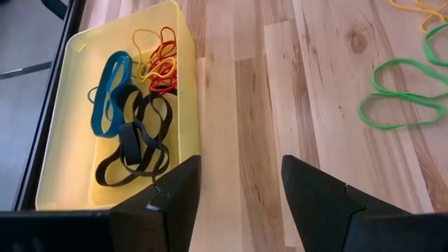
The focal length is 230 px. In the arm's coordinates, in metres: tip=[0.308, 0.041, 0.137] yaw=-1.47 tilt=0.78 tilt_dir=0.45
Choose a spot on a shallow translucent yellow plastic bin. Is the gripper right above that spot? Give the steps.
Shallow translucent yellow plastic bin: pixel (68, 190)
Going straight down, the gripper lands at: (281, 195)
Error right in the image ≈ -0.265 m
Error up in the image ≈ 0.010 m
Image right, in the arm's axes = (cos(yaw), sin(yaw)) = (cos(-1.47), sin(-1.47)) = (0.101, -0.995)
Image up, in the arm's axes = (-sin(yaw), cos(yaw)) = (0.995, 0.101)
Move = error right * image right + error up * image up = -0.265 * (0.101, -0.995) + 0.010 * (0.995, 0.101) = (-0.017, 0.265) m
New position = tip + move = (0.308, 0.041) + (-0.017, 0.265) = (0.291, 0.306) m
Distance to move = sqrt((-0.017)^2 + 0.265^2) = 0.266 m
Lined up (within 0.02 m)? 0.266 >= 0.02, so no
